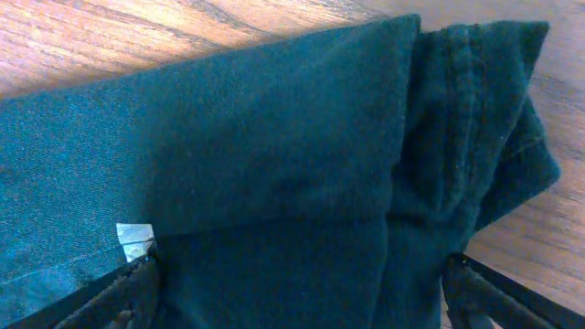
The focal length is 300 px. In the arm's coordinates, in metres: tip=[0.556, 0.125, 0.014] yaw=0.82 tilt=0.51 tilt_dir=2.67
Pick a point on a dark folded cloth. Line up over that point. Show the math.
Dark folded cloth: at (273, 183)
Where the gripper would land: (292, 267)
Gap right in the image ~ -0.007 m
Gap up in the image ~ 0.028 m
Image right, in the arm's axes = (cos(yaw), sin(yaw)) = (cos(0.82), sin(0.82)) = (0.682, 0.731)
Image up, in the arm's axes = (-sin(yaw), cos(yaw)) = (-0.731, 0.682)
Move = gap right * image right + gap up * image up = -0.007 * (0.682, 0.731) + 0.028 * (-0.731, 0.682) = (-0.025, 0.014) m
New position = tip + move = (0.556, 0.125) + (-0.025, 0.014) = (0.531, 0.139) m
Distance to move = sqrt((-0.025)**2 + 0.014**2) = 0.029 m
Already lined up (within 0.02 m)? 0.029 >= 0.02, so no
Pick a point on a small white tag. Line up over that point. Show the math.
Small white tag: at (135, 235)
Where the gripper would land: (292, 267)
Gap right in the image ~ -0.061 m
Gap up in the image ~ 0.007 m
Image right, in the arm's axes = (cos(yaw), sin(yaw)) = (cos(0.82), sin(0.82)) = (0.682, 0.731)
Image up, in the arm's axes = (-sin(yaw), cos(yaw)) = (-0.731, 0.682)
Move = gap right * image right + gap up * image up = -0.061 * (0.682, 0.731) + 0.007 * (-0.731, 0.682) = (-0.047, -0.040) m
New position = tip + move = (0.556, 0.125) + (-0.047, -0.040) = (0.509, 0.085) m
Distance to move = sqrt((-0.047)**2 + (-0.040)**2) = 0.062 m
Already lined up (within 0.02 m)? 0.062 >= 0.02, so no
